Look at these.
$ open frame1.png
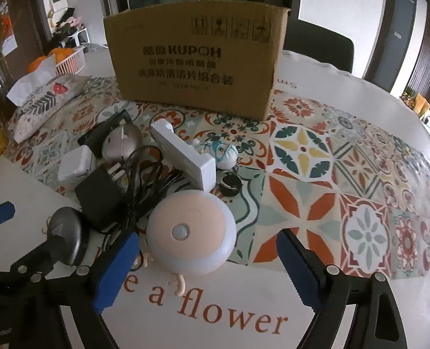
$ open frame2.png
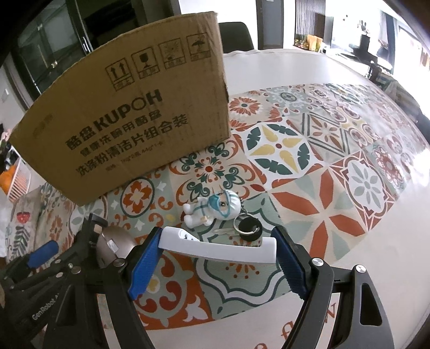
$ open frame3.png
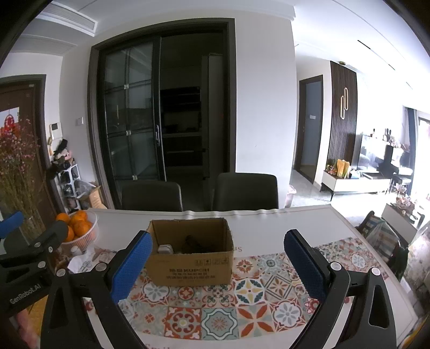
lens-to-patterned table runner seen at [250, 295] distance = 15.4 inches
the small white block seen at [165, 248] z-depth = 19.5 inches
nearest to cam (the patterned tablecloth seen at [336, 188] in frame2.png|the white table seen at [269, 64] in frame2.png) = The patterned tablecloth
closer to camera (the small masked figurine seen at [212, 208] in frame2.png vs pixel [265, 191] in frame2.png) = The small masked figurine seen at [212, 208] in frame2.png
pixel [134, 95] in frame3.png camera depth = 53.6 inches
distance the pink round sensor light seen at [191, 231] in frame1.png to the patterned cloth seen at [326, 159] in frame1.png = 7.5 inches
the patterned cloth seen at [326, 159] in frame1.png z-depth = 8.4 inches
